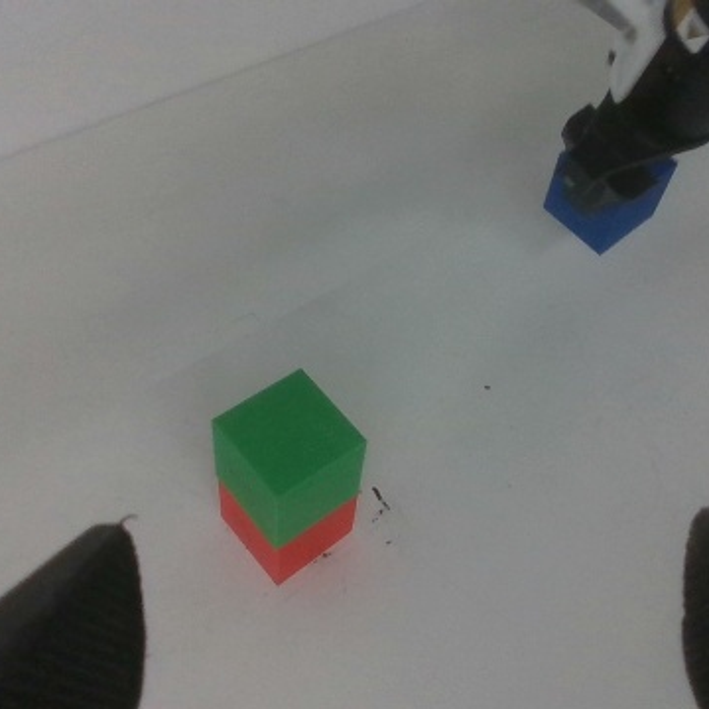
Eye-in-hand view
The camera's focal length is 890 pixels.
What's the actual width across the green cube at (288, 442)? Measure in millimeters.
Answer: ~66 mm
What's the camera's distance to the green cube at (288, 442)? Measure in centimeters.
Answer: ~40.5 cm
